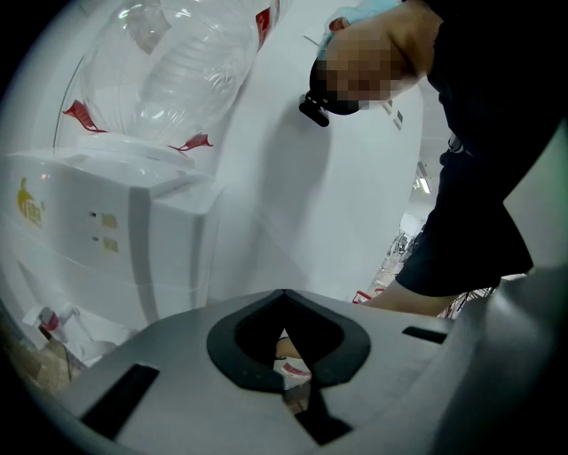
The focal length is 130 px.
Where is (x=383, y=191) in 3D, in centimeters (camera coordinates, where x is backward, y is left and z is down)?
(-54.3, -47.8, -16.5)

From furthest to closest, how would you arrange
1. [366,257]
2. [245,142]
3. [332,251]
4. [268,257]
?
[366,257]
[332,251]
[268,257]
[245,142]

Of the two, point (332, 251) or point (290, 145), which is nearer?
point (290, 145)

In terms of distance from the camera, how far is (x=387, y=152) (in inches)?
18.65

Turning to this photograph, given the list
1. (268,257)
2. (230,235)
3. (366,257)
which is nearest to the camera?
(230,235)

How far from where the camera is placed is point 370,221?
0.573 m

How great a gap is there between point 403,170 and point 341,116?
0.521 metres

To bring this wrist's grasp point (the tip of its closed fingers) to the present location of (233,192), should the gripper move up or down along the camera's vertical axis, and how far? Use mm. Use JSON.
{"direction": "up", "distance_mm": 140}

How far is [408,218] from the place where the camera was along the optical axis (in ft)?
12.484

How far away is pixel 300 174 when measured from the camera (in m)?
0.374

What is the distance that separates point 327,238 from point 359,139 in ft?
1.286

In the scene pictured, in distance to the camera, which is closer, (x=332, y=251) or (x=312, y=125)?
(x=312, y=125)

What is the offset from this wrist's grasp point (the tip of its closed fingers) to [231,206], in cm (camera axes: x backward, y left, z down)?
(-22.7, 14.6, -10.4)

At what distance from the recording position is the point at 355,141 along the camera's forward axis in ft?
1.308

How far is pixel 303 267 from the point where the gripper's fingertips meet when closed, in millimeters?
417

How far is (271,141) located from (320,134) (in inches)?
6.25

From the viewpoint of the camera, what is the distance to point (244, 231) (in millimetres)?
373

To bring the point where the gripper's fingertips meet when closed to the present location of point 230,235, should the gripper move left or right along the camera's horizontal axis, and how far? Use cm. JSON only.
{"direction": "left", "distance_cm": 15.9}

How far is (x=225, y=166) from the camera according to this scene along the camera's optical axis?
0.298m

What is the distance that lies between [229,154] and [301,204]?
0.247 metres

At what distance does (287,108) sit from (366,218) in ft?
1.741

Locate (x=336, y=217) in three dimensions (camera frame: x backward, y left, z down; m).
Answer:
(-0.482, -0.199, -0.033)

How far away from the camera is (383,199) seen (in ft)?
1.846

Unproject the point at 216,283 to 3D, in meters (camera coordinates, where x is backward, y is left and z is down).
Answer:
(-0.399, 0.225, 0.190)

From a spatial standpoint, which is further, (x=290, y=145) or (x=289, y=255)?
(x=289, y=255)

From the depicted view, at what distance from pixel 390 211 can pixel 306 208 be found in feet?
1.794

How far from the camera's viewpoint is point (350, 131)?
379mm
